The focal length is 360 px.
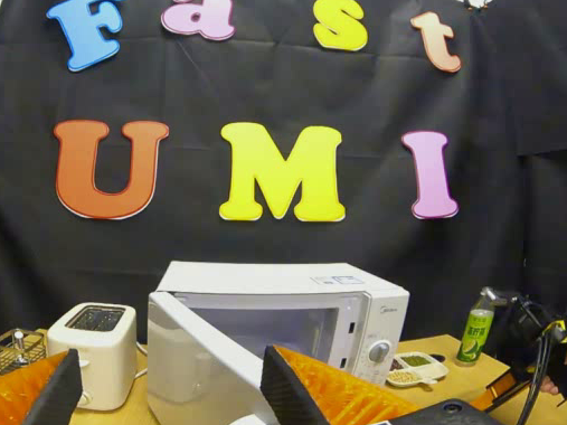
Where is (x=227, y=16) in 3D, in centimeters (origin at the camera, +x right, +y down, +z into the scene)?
(-11.9, -63.1, 86.9)

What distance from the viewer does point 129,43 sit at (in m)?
0.801

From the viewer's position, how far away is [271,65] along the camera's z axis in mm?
896

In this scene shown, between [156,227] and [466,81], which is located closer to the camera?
[156,227]

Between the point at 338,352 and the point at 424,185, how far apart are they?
62.1 centimetres

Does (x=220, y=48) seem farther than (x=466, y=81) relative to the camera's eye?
No

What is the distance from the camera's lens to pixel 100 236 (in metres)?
0.783

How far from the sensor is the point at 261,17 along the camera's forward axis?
0.889 metres

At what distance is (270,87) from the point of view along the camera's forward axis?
896mm

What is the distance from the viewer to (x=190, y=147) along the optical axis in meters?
0.850

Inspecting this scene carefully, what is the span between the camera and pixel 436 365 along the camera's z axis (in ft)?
2.167

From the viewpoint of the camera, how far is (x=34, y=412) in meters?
0.074

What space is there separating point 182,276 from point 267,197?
0.376m

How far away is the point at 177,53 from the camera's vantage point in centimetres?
83.7

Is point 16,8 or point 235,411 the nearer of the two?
point 235,411

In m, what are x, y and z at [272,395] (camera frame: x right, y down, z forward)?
(0.001, 0.087, 0.134)

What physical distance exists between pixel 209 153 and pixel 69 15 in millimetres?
641

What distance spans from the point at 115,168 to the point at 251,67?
1.542ft

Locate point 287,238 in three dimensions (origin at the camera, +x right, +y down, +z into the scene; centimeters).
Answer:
(1.3, 7.4, 89.4)

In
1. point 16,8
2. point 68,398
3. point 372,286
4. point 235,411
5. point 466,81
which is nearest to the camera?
point 68,398

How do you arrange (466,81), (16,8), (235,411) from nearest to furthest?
(235,411)
(16,8)
(466,81)

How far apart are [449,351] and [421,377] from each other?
0.648 feet

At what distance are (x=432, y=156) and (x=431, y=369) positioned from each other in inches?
24.64
